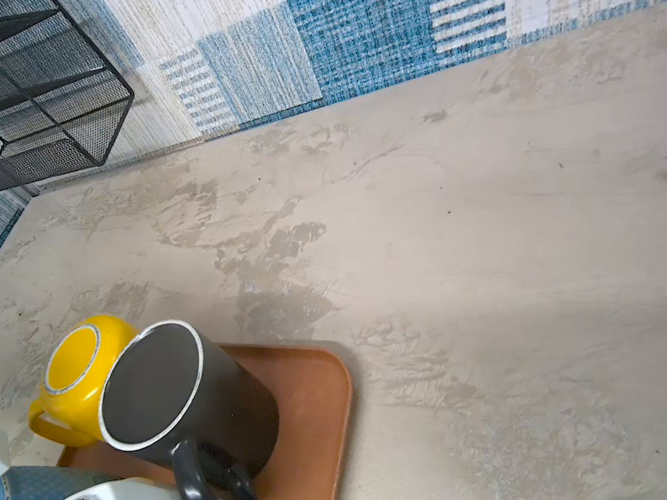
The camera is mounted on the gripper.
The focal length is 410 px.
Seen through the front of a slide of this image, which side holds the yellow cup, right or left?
left

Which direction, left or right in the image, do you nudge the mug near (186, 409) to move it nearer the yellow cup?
left

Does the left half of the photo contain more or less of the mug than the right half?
more

